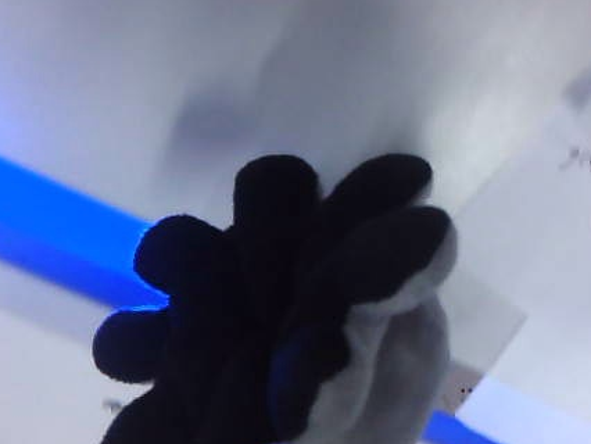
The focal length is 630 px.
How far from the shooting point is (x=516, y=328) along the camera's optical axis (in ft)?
0.679

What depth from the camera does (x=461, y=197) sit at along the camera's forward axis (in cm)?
19.1

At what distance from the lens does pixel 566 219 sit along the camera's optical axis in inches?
7.40

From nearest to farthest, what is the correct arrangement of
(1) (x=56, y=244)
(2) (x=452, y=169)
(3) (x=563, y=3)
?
(3) (x=563, y=3) → (2) (x=452, y=169) → (1) (x=56, y=244)

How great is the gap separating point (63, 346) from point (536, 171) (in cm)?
17.7

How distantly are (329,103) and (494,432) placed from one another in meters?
0.133

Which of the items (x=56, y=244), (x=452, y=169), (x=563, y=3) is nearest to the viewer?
(x=563, y=3)

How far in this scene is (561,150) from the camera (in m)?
0.180

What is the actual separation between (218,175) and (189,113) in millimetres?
22

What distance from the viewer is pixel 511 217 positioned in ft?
0.626

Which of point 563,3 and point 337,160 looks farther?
point 337,160

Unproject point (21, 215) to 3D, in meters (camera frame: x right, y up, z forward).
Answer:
(-0.101, 0.002, 0.236)

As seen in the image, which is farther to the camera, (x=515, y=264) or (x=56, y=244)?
(x=56, y=244)

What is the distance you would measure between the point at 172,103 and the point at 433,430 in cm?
15.5

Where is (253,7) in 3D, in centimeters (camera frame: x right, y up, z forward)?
(-1.2, 6.0, 17.8)

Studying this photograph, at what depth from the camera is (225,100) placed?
191 mm

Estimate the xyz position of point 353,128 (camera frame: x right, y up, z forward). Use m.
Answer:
(0.017, 0.028, 0.187)

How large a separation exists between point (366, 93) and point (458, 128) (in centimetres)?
2.8

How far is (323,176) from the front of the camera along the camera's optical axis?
195 mm

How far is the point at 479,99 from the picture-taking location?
0.178 metres

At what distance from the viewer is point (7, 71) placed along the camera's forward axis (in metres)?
0.199

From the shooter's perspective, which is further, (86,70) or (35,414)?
(35,414)

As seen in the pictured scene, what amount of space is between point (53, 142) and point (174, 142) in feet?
0.134
